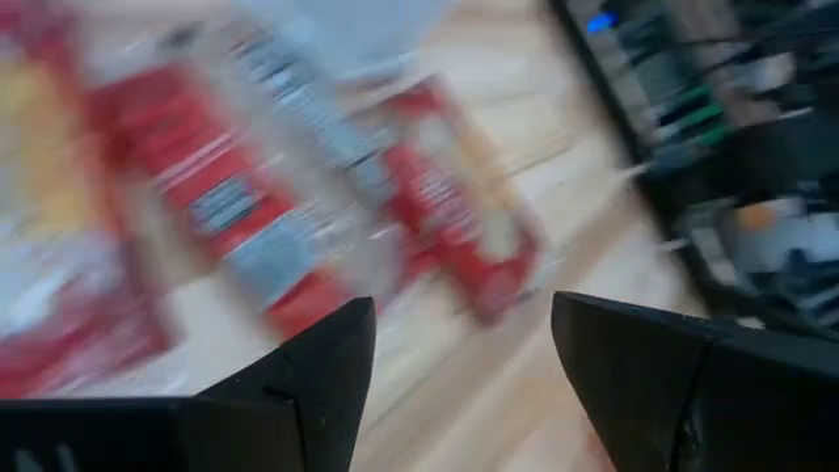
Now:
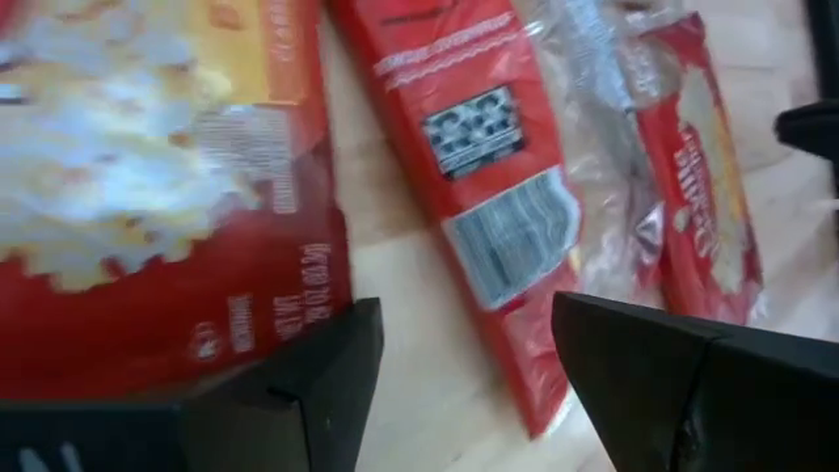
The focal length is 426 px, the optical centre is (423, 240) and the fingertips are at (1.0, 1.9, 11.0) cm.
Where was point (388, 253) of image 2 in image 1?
[184, 297]
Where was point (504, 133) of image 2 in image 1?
[248, 197]
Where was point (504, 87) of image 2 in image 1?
[239, 172]
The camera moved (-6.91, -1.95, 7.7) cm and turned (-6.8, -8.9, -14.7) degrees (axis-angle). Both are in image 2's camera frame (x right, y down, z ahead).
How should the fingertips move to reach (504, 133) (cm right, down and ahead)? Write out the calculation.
Same point in image 1: (248, 197)
Lens distortion: small
Without the rotation = (248, 197) rotated by (6.8, 8.9, 14.7) degrees = (340, 115)
Disparity in x = 340 - 504 = -164 px
Pixels from centre = 340 - 423 = -83 px
Depth = (focal length × move right - pixels from centre × move ahead) / disparity = (426 × (-6.91) - (-83) × 7.7) / (-164) = (-2943.66 - (-639.1)) / (-164) = -2304.56 / (-164) = 14.1 cm
Right of the camera = (x - centre x) × depth / focal length = (504 - 423) × 14.1 / 426 = 2.7 cm
Down from the camera = (y - centre y) × depth / focal length = (133 - 240) × 14.1 / 426 = -3.5 cm
From the fingertips = (right, down, depth) - fingertips = (2.7, -3.5, 14.1) - (1.0, 1.9, 11.0) = (1.7, -5.4, 3.1) cm
Is that point where the fingertips would close? no
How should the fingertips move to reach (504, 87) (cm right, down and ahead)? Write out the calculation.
Same point in image 1: (239, 172)
Lens distortion: small
Without the rotation = (239, 172) rotated by (6.8, 8.9, 14.7) degrees = (337, 88)
Disparity in x = 337 - 504 = -167 px
Pixels from centre = 337 - 423 = -86 px
Depth = (focal length × move right - pixels from centre × move ahead) / disparity = (426 × (-6.91) - (-86) × 7.7) / (-167) = (-2943.66 - (-662.2)) / (-167) = -2281.46 / (-167) = 13.7 cm
Right of the camera = (x - centre x) × depth / focal length = (504 - 423) × 13.7 / 426 = 2.6 cm
Down from the camera = (y - centre y) × depth / focal length = (87 - 240) × 13.7 / 426 = -4.9 cm
From the fingertips = (right, down, depth) - fingertips = (2.6, -4.9, 13.7) - (1.0, 1.9, 11.0) = (1.6, -6.8, 2.7) cm
Is that point where the fingertips would close? no
